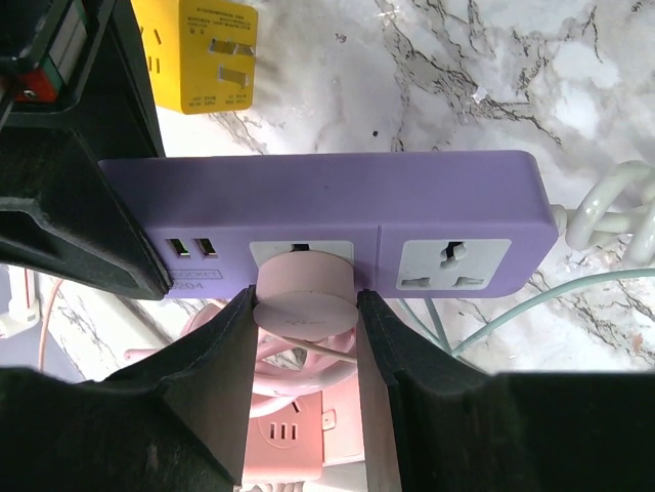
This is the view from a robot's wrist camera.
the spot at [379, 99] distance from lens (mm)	222
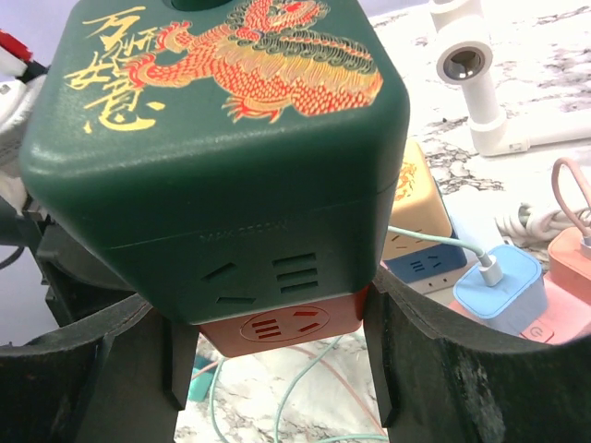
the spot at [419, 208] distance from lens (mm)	221
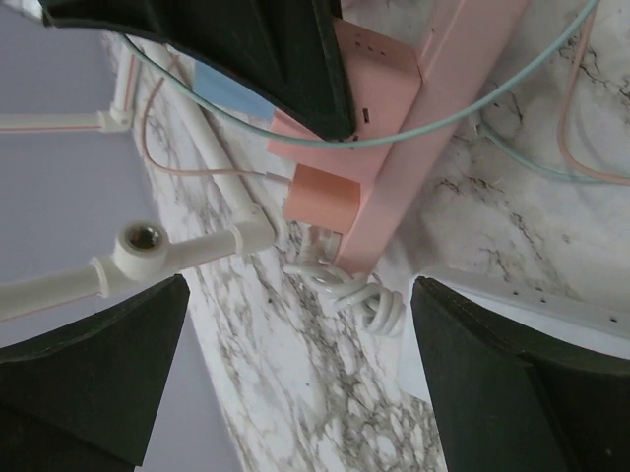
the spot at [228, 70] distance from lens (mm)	155
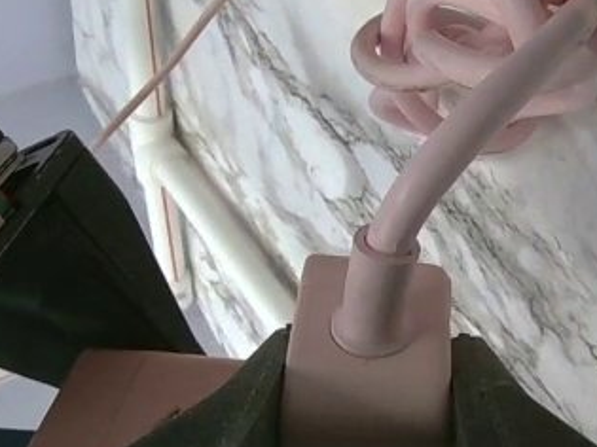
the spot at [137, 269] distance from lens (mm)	189
